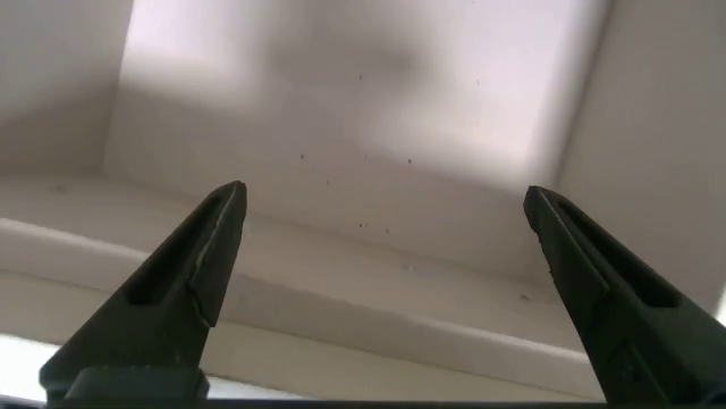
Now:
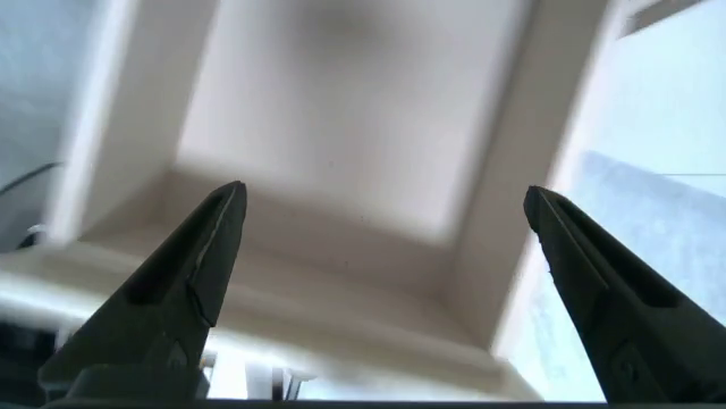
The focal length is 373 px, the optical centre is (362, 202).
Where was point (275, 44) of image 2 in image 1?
[237, 35]
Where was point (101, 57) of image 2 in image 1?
out of view
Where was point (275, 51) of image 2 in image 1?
[238, 45]
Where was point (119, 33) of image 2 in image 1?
out of view
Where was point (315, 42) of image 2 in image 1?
[299, 29]
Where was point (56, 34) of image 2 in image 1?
out of view
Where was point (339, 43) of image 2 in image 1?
[334, 30]
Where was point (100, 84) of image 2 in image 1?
out of view
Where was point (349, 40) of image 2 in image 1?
[349, 24]
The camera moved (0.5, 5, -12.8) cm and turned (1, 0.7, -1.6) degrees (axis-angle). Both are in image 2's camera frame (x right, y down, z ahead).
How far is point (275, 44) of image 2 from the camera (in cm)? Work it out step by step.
In image 1: (237, 35)
Lens distortion: small
Corrected for the turn = (237, 35) rotated by (-1, -0.7, 1.6) degrees = (238, 39)
Disparity in x = 238 − 275 = -37 px
Pixels from centre = 238 − 362 = -124 px
Depth = (focal length × move right − pixels from centre × move ahead) / disparity = (373 × 0.5 − (-124) × (-12.8)) / (-37) = (186.5 − 1587.2) / (-37) = -1400.7 / (-37) = 37.9 cm
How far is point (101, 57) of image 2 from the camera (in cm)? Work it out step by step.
In image 1: out of view, so can't triangulate
Depth ≈ 24.2 cm
